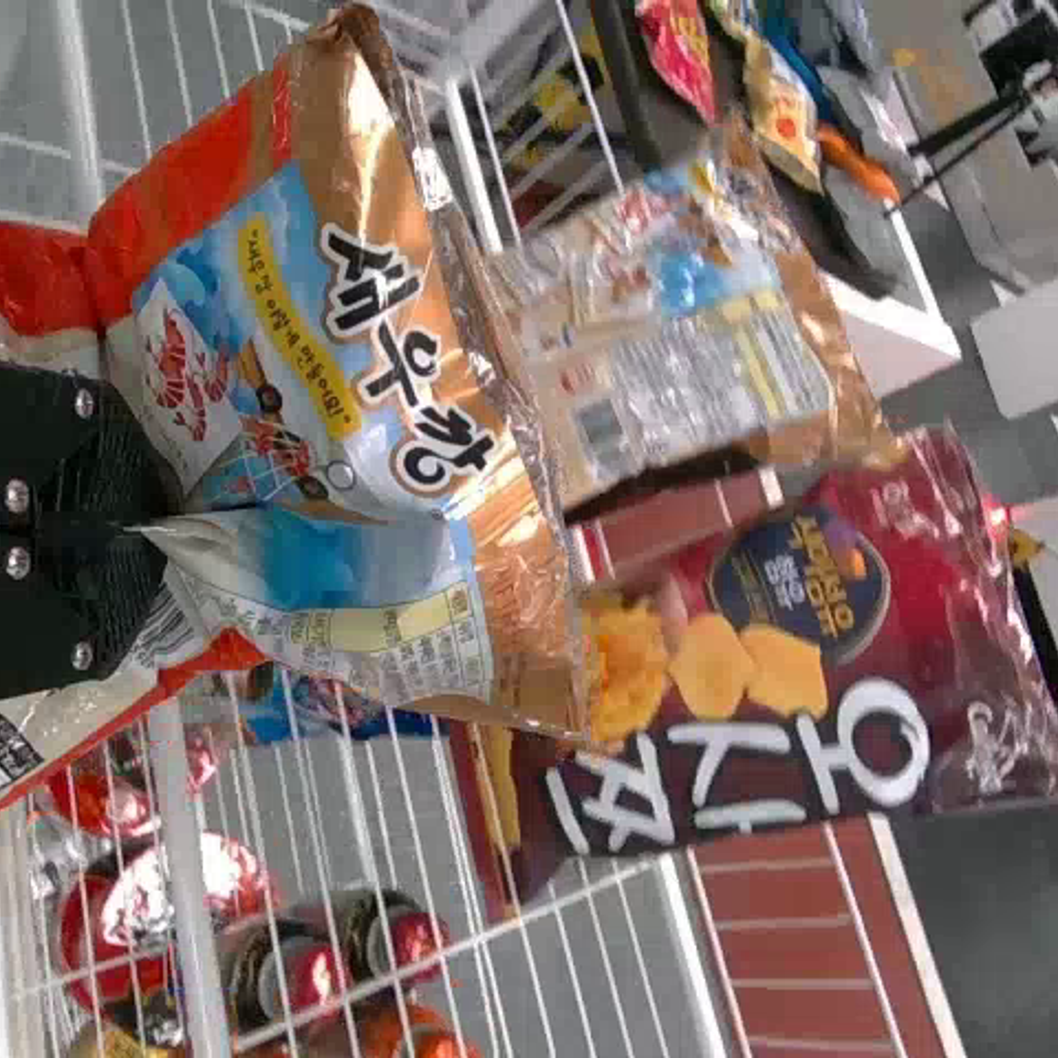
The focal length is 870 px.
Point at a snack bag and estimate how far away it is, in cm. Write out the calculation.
Location: (818, 662)
Opposite edges: (461, 790), (1016, 608)
Span in the image = √((1016 - 461)² + (790 - 608)²) = 584 px
Actual span ≈ 24.0 cm
Distance = focal length × actual span / span in the image = 870 × 24.0 / 584 = 35.8 cm
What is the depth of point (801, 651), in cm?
34.4
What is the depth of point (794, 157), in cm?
137.8
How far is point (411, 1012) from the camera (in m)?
0.483
